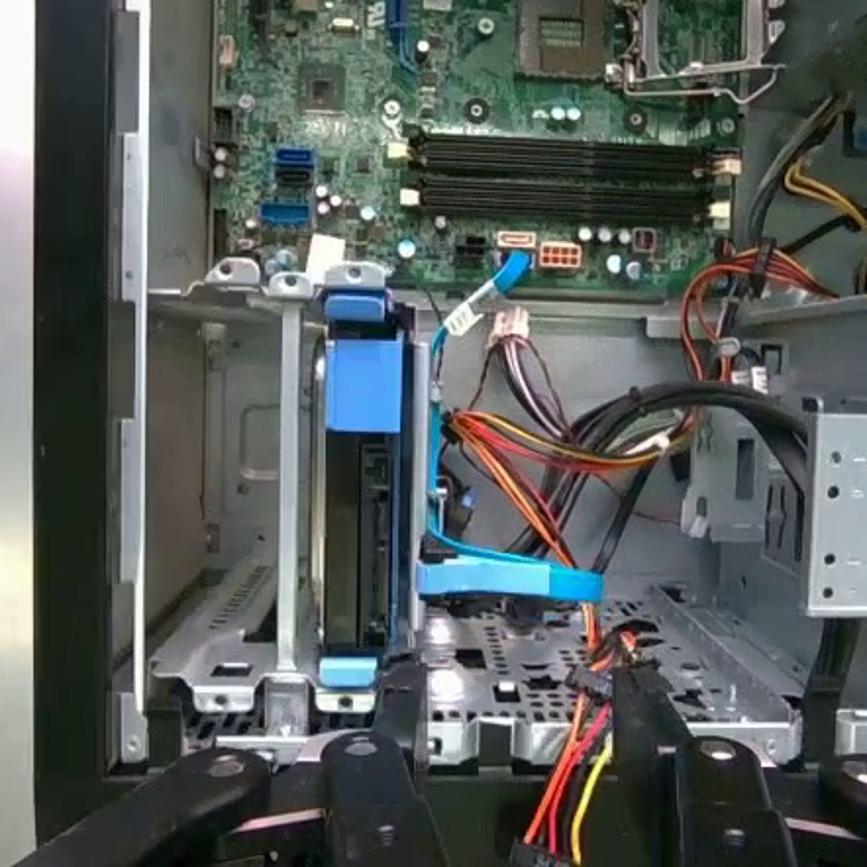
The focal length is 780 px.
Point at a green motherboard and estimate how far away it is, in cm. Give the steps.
Position in the image: (420, 106)
Edges: (214, 102), (736, 113)
Apparent size = √((736 − 214)² + (113 − 102)²) = 522 px
Actual size ≈ 24.1 cm
Depth = focal length × actual size / apparent size = 780 × 24.1 / 522 = 36.0 cm
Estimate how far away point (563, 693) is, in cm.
25.2
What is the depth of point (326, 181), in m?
0.354
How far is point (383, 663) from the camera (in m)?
0.225
